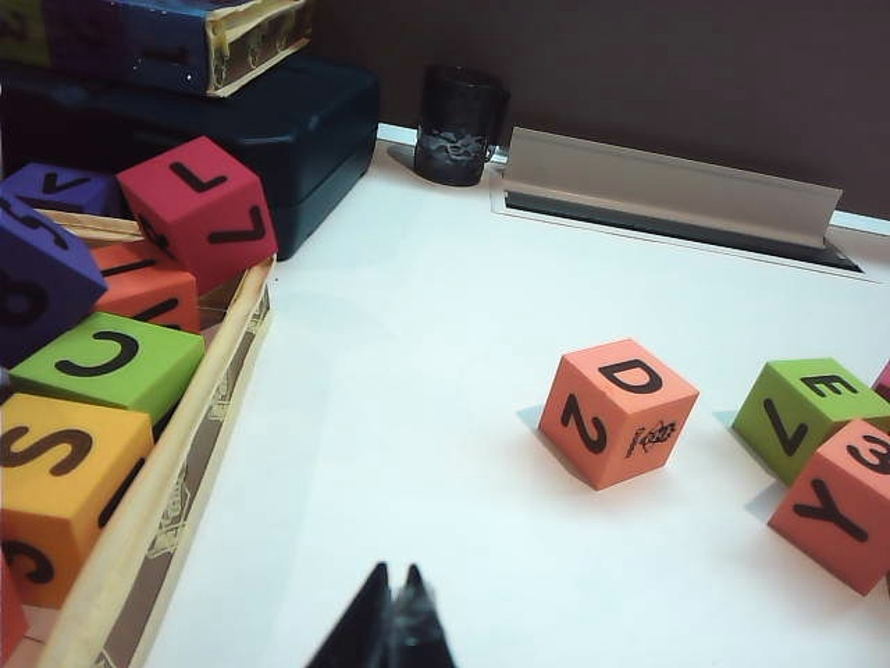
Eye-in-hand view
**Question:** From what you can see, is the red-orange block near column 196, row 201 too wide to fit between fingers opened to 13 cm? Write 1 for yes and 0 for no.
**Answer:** 0

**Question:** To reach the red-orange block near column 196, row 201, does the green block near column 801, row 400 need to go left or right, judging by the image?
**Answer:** left

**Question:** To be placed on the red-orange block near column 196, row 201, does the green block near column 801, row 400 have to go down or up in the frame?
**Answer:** up

